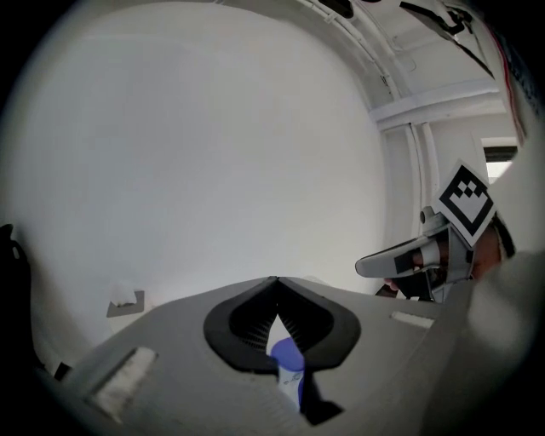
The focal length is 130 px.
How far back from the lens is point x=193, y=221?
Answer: 13.5 inches.
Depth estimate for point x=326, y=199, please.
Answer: 23.5 inches.
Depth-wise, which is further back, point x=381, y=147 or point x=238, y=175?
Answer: Point x=381, y=147.
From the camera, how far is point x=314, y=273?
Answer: 23.4 inches.
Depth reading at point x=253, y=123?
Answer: 16.0 inches.
